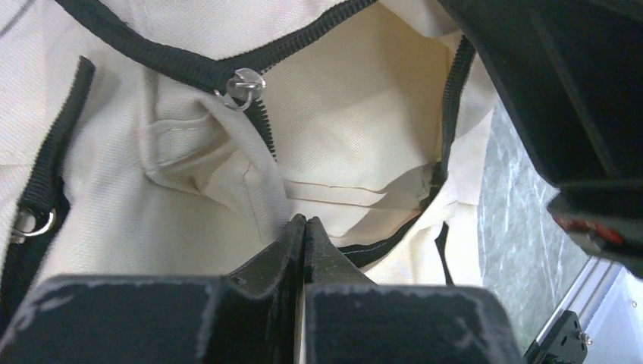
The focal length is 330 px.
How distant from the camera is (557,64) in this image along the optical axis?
0.266ft

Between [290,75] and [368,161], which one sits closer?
[290,75]

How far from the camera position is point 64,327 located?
0.103 ft

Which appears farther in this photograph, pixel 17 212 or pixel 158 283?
pixel 17 212

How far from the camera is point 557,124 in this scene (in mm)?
97

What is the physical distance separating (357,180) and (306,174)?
3.2cm

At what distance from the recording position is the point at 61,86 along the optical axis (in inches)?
6.09

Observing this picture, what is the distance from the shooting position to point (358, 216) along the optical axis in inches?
8.01

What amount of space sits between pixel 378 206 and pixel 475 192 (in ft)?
0.587

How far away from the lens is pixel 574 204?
94 mm

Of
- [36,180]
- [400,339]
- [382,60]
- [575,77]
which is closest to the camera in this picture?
[400,339]

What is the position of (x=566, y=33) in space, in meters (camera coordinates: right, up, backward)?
(0.060, 0.036, -0.078)

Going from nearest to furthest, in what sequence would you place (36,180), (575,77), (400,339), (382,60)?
(400,339)
(575,77)
(36,180)
(382,60)

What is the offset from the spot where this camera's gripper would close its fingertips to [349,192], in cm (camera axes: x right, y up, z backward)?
(2.4, 1.2, -4.8)

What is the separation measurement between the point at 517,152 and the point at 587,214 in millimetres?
348

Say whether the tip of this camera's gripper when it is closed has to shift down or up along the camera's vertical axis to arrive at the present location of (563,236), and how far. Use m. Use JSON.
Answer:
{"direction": "down", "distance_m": 0.054}

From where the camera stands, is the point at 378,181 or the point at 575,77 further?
the point at 378,181

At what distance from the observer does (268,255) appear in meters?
0.096

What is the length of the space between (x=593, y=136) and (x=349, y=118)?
122 millimetres

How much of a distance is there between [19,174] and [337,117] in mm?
162

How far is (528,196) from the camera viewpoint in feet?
1.305

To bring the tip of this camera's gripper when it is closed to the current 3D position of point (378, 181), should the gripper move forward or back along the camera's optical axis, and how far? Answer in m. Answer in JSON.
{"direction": "forward", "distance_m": 0.052}

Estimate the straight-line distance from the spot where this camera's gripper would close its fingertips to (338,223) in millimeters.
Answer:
53

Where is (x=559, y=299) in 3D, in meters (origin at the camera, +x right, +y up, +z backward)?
(0.313, -0.151, -0.423)

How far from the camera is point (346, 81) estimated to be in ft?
0.603

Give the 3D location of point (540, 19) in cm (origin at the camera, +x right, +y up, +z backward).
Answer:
(5.4, 4.1, -8.0)

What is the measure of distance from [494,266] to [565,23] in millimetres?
332
